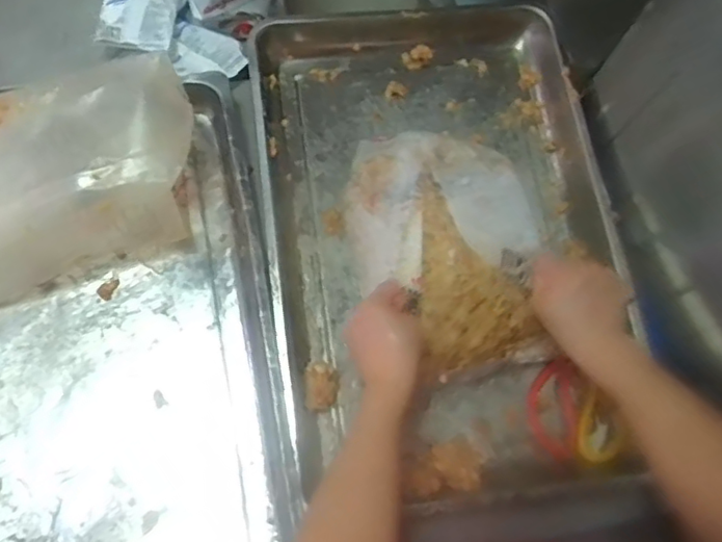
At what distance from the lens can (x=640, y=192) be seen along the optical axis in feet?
2.25

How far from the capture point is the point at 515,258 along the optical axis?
0.61m

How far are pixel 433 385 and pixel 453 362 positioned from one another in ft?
0.11

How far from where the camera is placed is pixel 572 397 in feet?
2.22

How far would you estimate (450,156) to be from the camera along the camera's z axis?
71.5 centimetres

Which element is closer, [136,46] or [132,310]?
[132,310]

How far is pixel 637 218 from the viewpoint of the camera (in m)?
0.69

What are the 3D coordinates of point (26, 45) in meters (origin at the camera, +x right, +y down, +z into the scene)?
(-0.448, -0.302, 0.810)

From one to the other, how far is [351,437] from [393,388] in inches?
2.30

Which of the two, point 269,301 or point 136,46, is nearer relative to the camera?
point 269,301

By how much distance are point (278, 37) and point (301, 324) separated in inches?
14.51

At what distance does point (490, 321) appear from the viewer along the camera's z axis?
63.0 cm

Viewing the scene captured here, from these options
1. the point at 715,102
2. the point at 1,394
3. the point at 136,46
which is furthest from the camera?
the point at 136,46

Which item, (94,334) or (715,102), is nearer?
(715,102)

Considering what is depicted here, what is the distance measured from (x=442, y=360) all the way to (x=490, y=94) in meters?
0.36

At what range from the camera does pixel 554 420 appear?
67.1 cm

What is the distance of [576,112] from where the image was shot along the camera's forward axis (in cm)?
74.9

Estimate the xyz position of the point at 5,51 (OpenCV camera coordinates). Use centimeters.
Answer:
(-47.2, -29.1, 80.3)

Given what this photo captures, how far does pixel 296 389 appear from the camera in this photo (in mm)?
634

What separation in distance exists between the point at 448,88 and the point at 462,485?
0.48 m

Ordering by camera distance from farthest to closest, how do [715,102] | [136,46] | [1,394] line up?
[136,46], [1,394], [715,102]

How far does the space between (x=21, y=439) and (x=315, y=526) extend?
373 millimetres

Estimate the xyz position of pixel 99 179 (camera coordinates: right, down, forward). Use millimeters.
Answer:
(-262, -91, 610)
